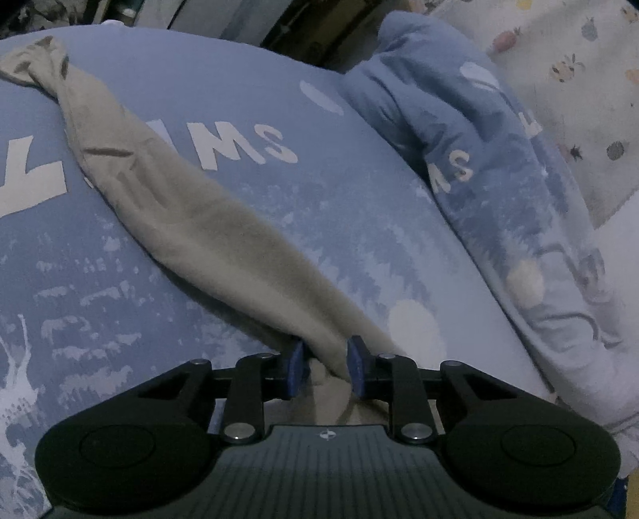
What distance separates the rumpled blue duvet near 499,179 from the camera?
42.6 cm.
What's the depth of the blue printed bedspread near 359,224 in this frame?
29.5 cm.
Looking at this photo, what's the depth of the beige garment near 207,224?
15.0 cm.
Quick sanity check: the point at 154,270 more than 6 cm out from the camera? Answer yes or no.
Yes.
how far the point at 349,203 from the beige garment near 207,224
18.3 cm.
What's the z-distance of the point at 349,203 from the camera?
30.5 cm.
Camera-to-point at 222,36 range?
58.8 cm.
